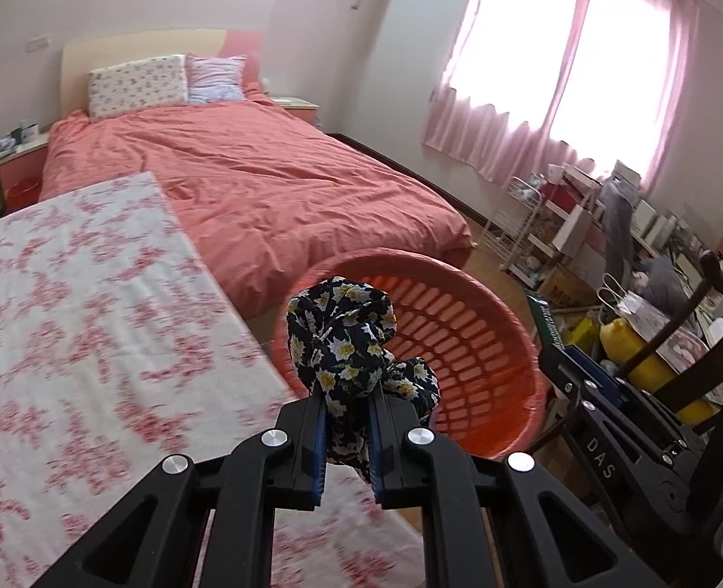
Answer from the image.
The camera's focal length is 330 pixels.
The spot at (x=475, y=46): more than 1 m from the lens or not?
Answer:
yes
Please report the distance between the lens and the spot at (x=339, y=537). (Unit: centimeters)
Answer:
From where the picture was taken, the spot at (x=339, y=537) is about 14.9 cm away.
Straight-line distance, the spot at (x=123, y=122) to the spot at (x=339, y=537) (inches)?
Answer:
The vector from the spot at (x=123, y=122) to the spot at (x=339, y=537) has a length of 78.0 in.
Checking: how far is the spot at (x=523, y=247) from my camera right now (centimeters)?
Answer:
The range from the camera to the spot at (x=523, y=247) is 193.6 cm.
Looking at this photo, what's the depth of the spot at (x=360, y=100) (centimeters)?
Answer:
Measured from the camera, the spot at (x=360, y=100) is 275.7 cm away.
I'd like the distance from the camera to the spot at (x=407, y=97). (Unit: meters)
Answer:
Seen from the camera, the spot at (x=407, y=97) lies at a depth of 2.442 m.
